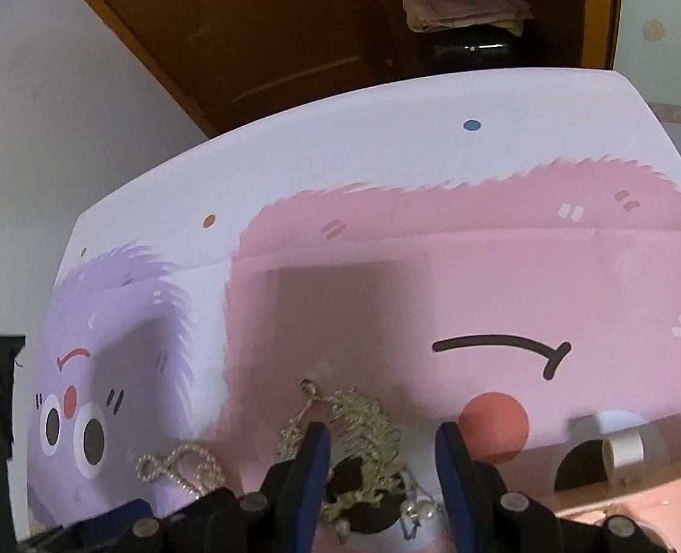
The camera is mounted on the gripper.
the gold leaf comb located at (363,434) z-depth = 171 millimetres.
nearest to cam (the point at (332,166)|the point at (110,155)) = The point at (332,166).
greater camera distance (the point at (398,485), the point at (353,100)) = The point at (353,100).
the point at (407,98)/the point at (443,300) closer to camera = The point at (443,300).
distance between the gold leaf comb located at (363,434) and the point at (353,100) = 263 millimetres.
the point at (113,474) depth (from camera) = 221 millimetres.
